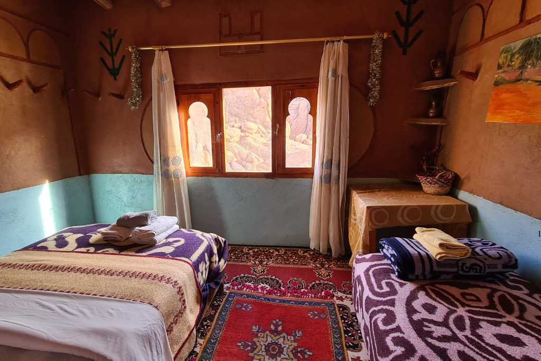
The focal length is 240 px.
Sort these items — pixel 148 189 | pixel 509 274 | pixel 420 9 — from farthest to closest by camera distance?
pixel 148 189 → pixel 420 9 → pixel 509 274

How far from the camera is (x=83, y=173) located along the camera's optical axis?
10.7ft

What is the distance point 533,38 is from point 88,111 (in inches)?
172

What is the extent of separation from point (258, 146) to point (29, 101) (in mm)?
2515

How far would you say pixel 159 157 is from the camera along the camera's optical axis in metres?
2.95

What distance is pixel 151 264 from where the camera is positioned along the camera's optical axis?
5.01ft

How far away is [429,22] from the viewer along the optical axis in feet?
8.05

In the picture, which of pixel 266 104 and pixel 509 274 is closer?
pixel 509 274

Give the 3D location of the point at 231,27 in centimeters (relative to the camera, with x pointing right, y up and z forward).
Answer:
(-44, 171, 272)

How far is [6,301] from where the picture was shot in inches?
46.6

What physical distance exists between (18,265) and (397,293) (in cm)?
225

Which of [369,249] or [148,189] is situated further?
[148,189]

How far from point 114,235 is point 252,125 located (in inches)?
71.1

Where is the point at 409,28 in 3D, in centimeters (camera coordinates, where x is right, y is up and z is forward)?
(142, 156, 250)

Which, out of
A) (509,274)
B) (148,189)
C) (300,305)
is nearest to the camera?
(509,274)

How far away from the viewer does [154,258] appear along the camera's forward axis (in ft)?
5.27

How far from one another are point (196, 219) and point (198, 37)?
218 cm

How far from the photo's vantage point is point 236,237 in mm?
3146

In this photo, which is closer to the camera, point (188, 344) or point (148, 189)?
point (188, 344)

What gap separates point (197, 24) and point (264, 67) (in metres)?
0.91

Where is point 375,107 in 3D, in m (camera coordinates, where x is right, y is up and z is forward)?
(1.16, 0.81, 2.67)

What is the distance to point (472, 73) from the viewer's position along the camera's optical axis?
2.03m

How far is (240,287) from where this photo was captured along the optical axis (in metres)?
2.27
